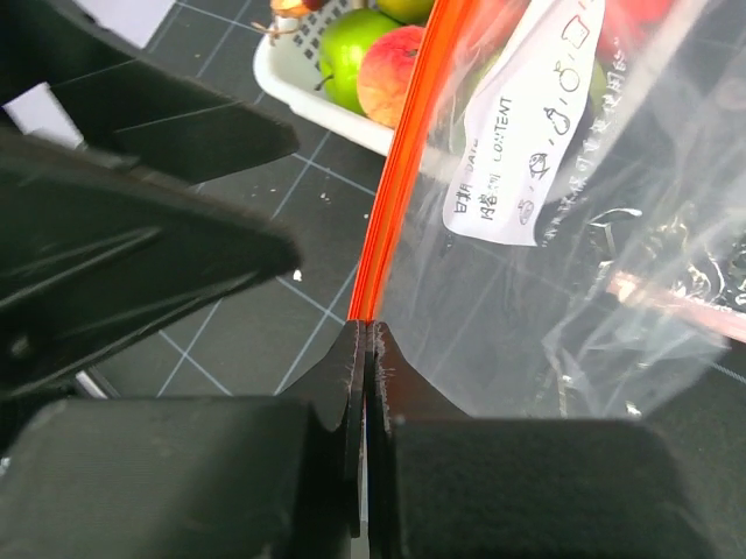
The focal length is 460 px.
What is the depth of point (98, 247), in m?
0.10
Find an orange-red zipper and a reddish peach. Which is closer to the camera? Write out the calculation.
Orange-red zipper: at (417, 111), depth: about 12.7 cm
Reddish peach: at (387, 66), depth: about 27.0 cm
Comparison: 12.7 < 27.0
Answer: orange-red zipper
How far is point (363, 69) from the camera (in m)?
0.28
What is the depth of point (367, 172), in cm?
40.7
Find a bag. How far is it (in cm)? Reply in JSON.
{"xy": [553, 264], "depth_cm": 30.9}
